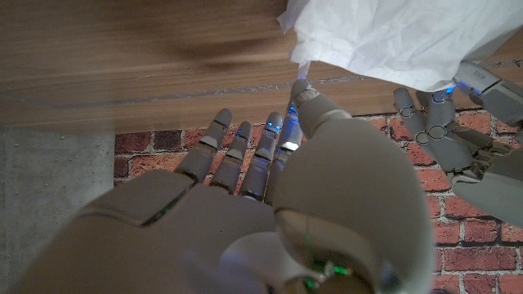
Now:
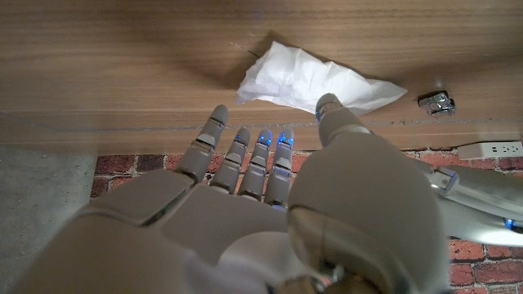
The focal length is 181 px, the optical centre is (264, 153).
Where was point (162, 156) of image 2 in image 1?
[179, 131]
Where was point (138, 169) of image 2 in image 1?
[156, 146]
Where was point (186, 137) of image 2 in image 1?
[203, 108]
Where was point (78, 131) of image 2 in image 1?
[81, 106]
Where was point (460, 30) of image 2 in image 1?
out of view
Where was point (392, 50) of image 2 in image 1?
out of view
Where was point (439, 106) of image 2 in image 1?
out of view
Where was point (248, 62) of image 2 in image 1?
out of view
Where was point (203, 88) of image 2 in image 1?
[222, 17]
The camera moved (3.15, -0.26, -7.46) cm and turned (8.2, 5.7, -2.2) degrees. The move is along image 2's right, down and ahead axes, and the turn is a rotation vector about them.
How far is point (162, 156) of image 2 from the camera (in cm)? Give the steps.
In image 1: (179, 131)
Lens distortion: small
Corrected for the turn = (179, 131) rotated by (-8.2, -5.7, 2.2) degrees = (157, 153)
Shift in x = 157 - 162 = -5 px, too small to triangulate
Depth ≈ 59.6 cm
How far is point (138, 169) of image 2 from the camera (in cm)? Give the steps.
In image 1: (156, 146)
Lens distortion: small
Corrected for the turn = (156, 146) rotated by (-8.2, -5.7, 2.2) degrees = (129, 168)
Shift in x = 129 - 138 = -9 px, too small to triangulate
Depth ≈ 58.6 cm
